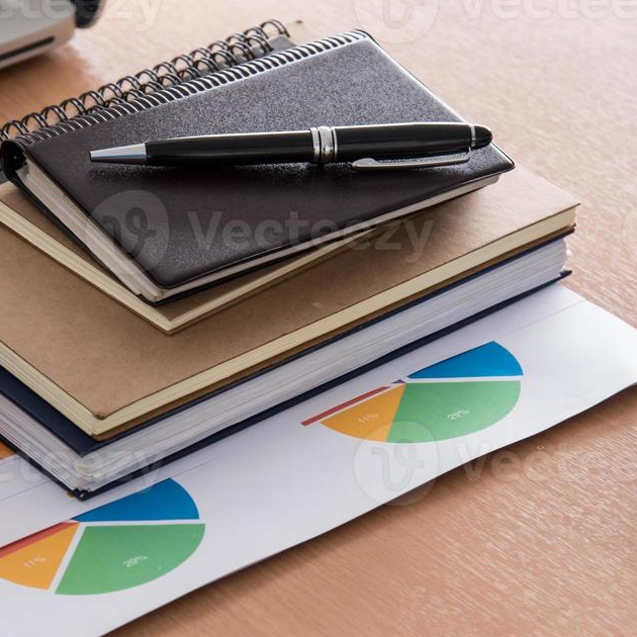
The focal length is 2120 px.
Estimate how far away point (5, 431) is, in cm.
68.5
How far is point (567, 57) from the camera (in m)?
0.914
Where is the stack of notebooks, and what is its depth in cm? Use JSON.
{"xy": [180, 254], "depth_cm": 66.8}
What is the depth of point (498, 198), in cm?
73.6
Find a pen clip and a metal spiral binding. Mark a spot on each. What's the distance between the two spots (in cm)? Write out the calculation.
Pen clip: pixel (412, 162), depth ≈ 70.9 cm
Metal spiral binding: pixel (82, 108), depth ≈ 77.8 cm
Difference across the image ≈ 11.8 cm
Depth difference = 77.8 - 70.9 = 6.9 cm
Distance = √(difference across the image² + depth difference²) = √(11.8² + 6.9²) = 13.7 cm
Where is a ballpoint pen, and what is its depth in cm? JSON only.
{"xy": [311, 146], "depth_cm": 69.8}
